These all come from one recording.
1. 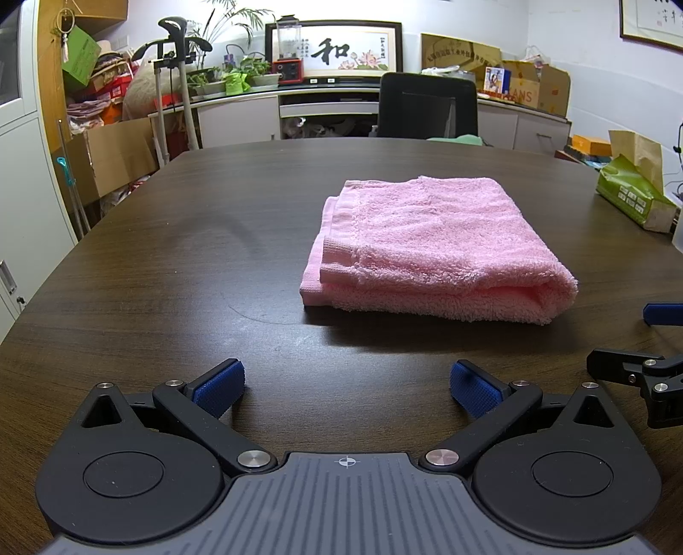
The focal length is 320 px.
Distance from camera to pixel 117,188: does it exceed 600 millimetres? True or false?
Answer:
True.
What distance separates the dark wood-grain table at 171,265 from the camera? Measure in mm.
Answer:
241 millimetres.
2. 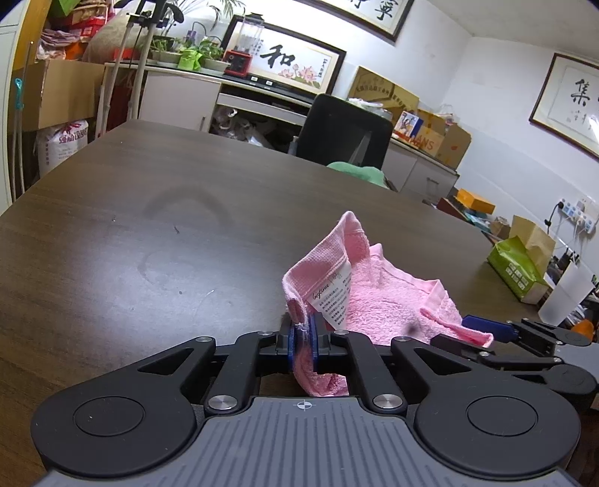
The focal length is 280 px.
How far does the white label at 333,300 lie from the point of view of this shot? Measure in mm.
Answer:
169 millimetres.
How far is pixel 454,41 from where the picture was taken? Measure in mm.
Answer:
1661 millimetres.
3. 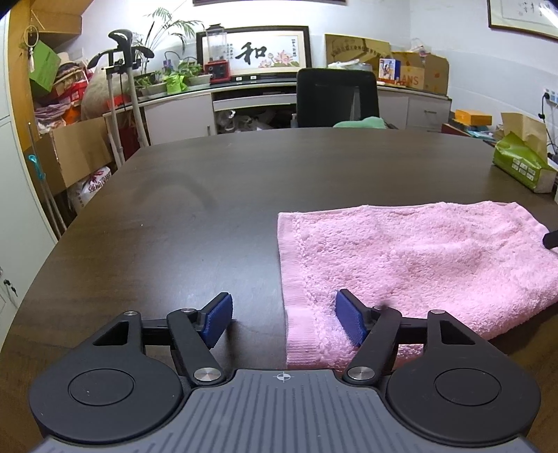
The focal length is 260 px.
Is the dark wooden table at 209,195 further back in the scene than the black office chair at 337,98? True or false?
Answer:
False.
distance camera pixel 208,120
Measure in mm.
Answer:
1392 millimetres.
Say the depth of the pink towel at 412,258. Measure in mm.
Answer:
185 millimetres.
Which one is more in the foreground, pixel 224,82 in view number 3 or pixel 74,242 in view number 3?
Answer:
Pixel 74,242 in view number 3.
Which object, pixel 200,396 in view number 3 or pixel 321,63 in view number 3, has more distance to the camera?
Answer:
Pixel 321,63 in view number 3.
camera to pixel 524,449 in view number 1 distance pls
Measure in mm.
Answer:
58 millimetres.
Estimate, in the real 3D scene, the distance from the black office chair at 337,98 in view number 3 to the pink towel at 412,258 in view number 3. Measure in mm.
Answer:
1333 millimetres.
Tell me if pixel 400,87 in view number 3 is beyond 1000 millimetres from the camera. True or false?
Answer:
True.
